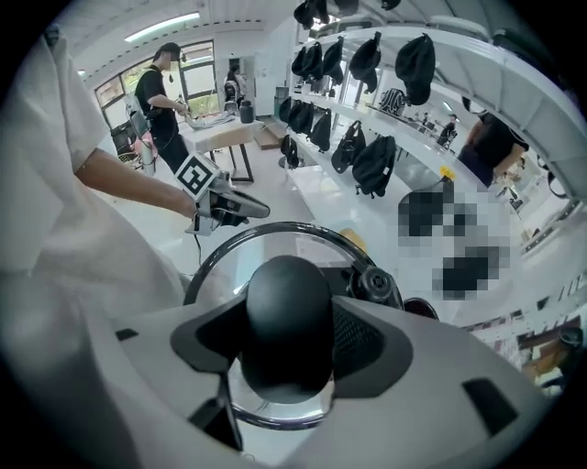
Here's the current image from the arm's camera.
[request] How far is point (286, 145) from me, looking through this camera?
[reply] approximately 51.1 inches
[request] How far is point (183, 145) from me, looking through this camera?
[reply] approximately 40.0 inches
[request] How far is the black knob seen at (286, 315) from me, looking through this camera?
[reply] approximately 3.5 inches
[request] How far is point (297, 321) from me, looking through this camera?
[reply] approximately 3.4 inches
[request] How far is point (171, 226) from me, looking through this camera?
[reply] approximately 51.7 inches
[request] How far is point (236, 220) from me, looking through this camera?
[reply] approximately 11.9 inches
